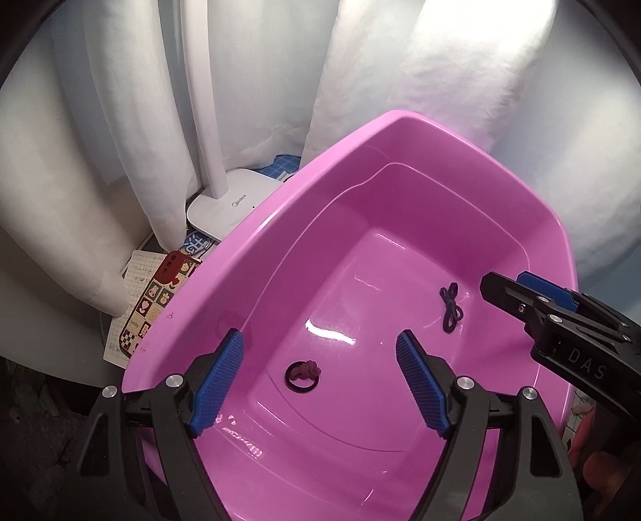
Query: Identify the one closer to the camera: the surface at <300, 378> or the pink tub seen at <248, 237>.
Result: the pink tub seen at <248, 237>
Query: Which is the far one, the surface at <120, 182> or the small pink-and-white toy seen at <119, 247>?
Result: not in view
